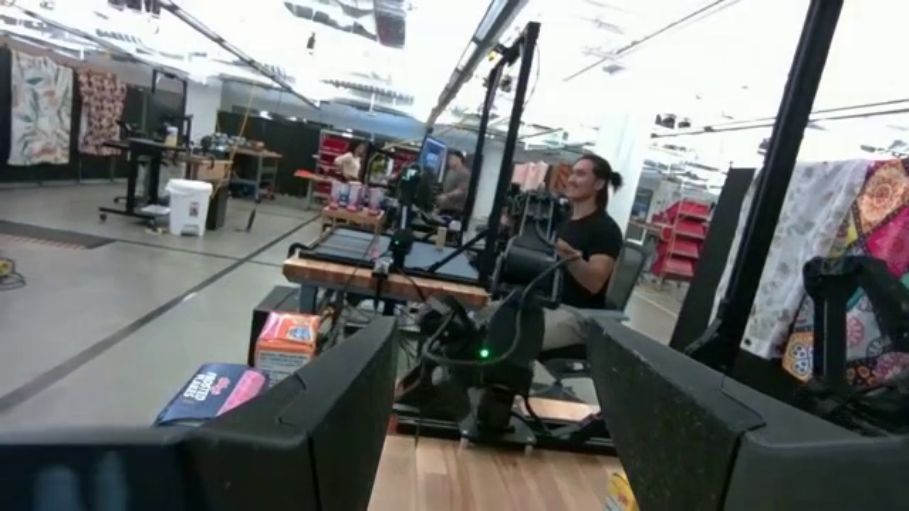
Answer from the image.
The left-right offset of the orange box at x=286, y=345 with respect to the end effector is 14 centimeters to the left.
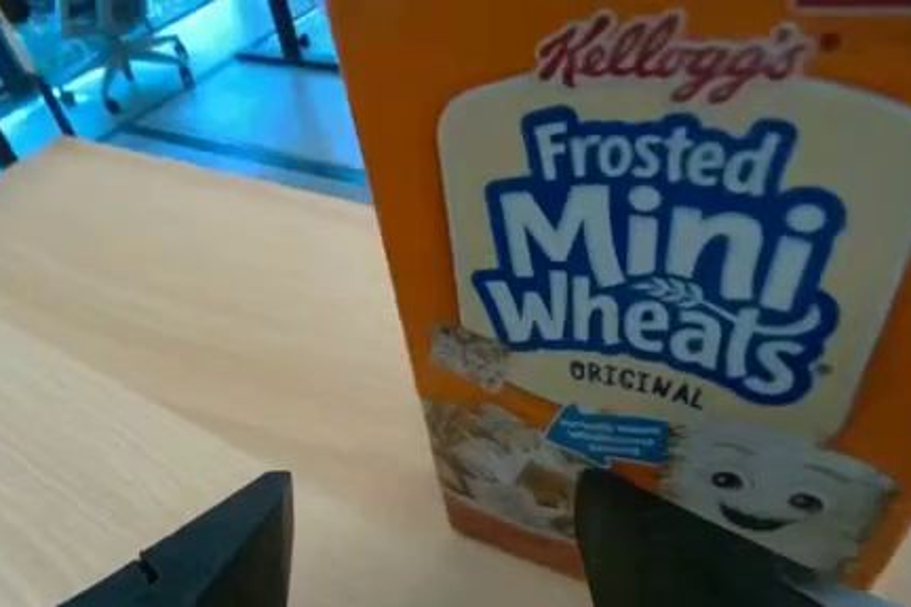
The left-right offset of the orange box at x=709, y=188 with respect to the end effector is 2 centimeters to the right.
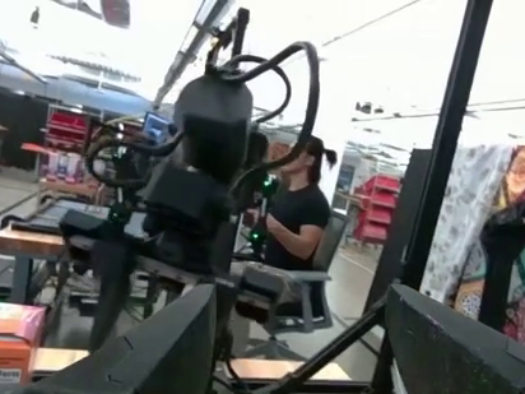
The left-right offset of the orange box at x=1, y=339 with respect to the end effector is 18 centimeters to the left.
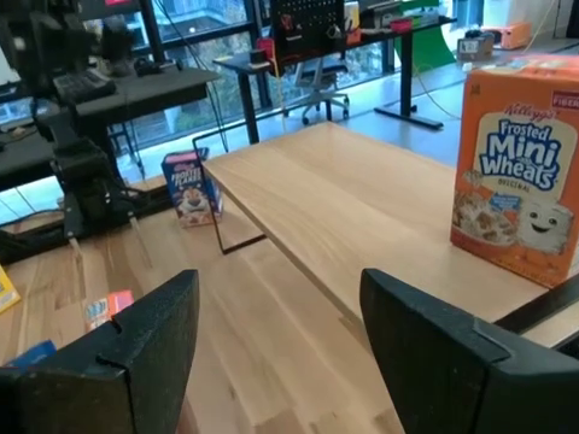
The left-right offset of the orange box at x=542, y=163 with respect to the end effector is 15 centimeters to the right.
